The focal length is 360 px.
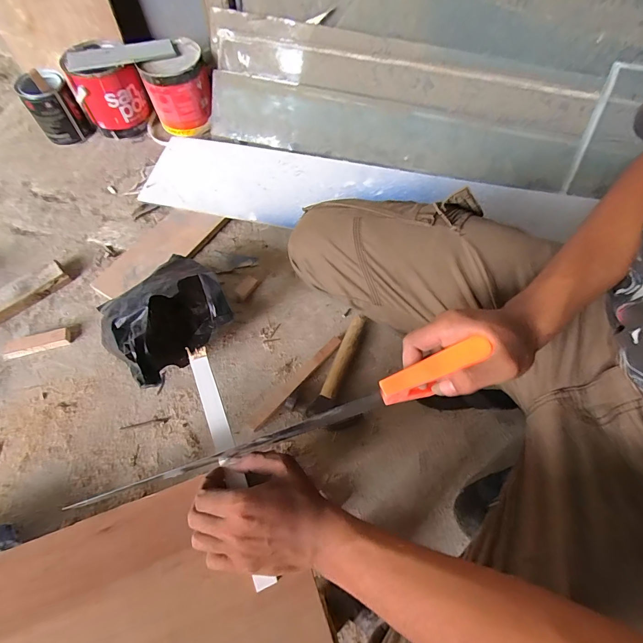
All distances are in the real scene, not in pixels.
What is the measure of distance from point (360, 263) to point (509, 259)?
0.170m

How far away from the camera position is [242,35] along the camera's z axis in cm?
81.3

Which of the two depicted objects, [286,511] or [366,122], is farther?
[366,122]

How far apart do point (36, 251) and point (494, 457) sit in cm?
97.3

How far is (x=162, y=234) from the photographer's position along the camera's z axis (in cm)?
76.0

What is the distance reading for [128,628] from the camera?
0.313 m

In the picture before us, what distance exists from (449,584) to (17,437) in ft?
2.219

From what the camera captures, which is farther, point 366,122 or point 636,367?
point 366,122

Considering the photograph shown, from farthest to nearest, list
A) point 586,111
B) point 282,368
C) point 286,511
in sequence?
point 586,111
point 282,368
point 286,511

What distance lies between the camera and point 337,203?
1.527 ft

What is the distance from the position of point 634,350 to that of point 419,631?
0.238 metres

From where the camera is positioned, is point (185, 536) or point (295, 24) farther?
point (295, 24)

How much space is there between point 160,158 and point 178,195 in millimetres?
149

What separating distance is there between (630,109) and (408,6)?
0.519 metres

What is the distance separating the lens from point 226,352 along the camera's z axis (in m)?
0.668

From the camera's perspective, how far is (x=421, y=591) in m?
0.239

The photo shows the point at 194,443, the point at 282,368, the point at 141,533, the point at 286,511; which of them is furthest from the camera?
the point at 282,368

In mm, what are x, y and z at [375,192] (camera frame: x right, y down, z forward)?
(125, -300, 831)

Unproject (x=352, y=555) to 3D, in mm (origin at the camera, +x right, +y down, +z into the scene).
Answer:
(24, 185, 283)

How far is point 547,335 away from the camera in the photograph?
0.324m

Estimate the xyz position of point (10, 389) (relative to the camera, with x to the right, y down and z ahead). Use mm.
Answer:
(-540, 118, 620)

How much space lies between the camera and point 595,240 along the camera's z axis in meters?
0.332

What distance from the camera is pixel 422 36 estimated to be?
2.536ft
